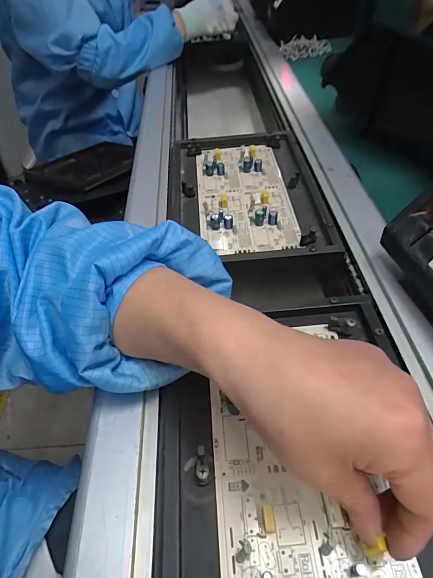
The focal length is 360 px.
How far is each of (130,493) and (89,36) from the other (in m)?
0.752

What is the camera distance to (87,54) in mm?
676

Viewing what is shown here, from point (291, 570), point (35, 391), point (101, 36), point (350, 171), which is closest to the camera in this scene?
point (291, 570)

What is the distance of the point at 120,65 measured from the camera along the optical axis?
0.715m

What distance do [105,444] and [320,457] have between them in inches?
5.76

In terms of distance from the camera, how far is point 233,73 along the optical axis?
1.042m

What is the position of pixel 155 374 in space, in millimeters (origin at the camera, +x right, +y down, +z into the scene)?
(-41, 58, 248)

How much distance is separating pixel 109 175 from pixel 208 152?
385mm

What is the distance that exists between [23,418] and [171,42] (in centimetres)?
109.1

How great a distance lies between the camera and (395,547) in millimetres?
173

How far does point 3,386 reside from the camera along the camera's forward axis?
11.84 inches

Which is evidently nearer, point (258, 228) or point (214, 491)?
point (214, 491)

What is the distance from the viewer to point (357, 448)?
0.147 meters

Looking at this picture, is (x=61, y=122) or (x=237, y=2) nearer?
(x=61, y=122)

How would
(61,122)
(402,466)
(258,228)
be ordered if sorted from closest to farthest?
1. (402,466)
2. (258,228)
3. (61,122)

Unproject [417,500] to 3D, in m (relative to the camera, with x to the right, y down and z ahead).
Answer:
(0.083, 0.088, 0.151)

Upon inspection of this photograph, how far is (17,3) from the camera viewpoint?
0.615m

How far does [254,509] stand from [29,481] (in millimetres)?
321

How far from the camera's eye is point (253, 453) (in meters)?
0.236

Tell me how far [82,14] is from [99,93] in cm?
34.0

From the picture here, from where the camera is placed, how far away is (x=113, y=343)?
243 mm

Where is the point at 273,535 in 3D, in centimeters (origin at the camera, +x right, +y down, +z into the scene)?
(3.2, 13.9, 20.6)
